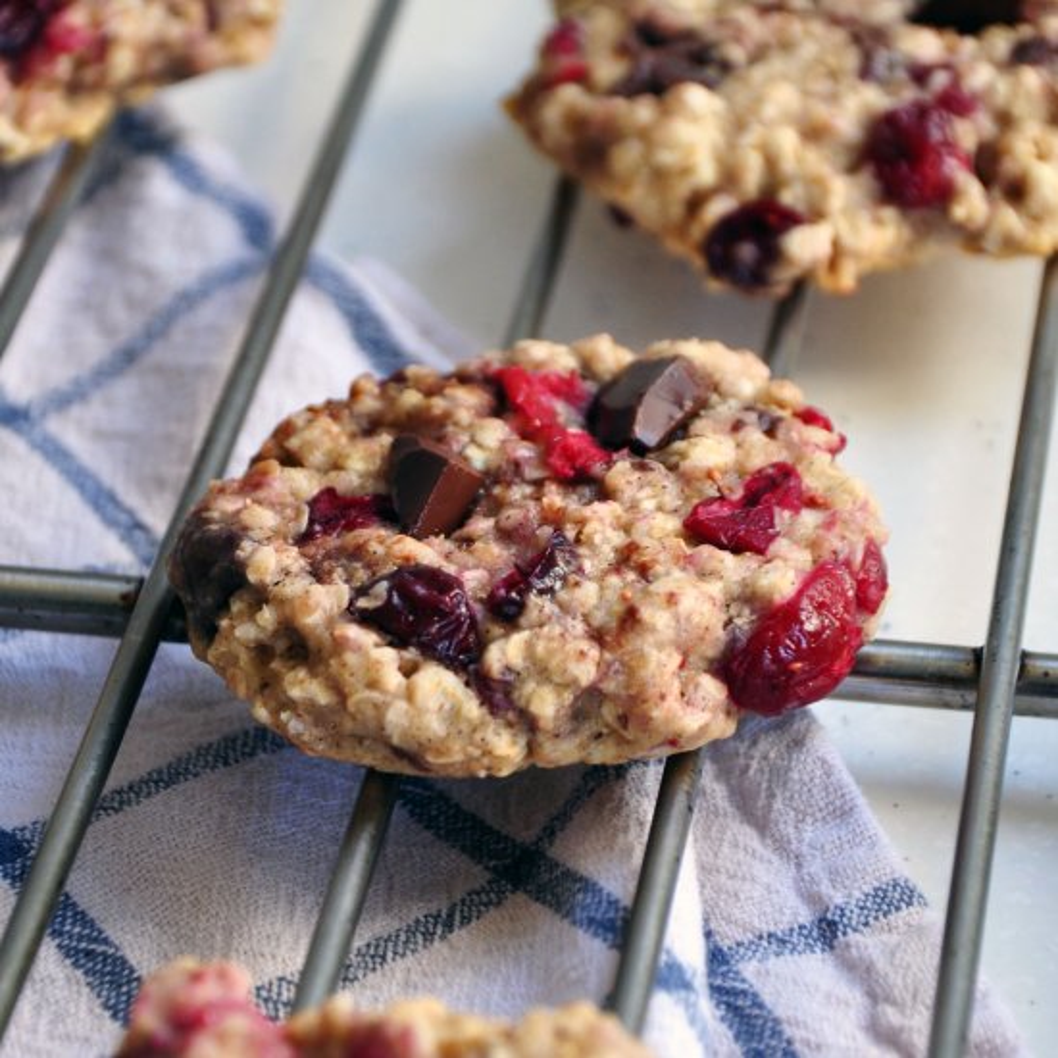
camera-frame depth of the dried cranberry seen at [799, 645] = 25.0 cm
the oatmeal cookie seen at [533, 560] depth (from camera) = 25.5 cm
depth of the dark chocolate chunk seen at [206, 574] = 25.9 cm
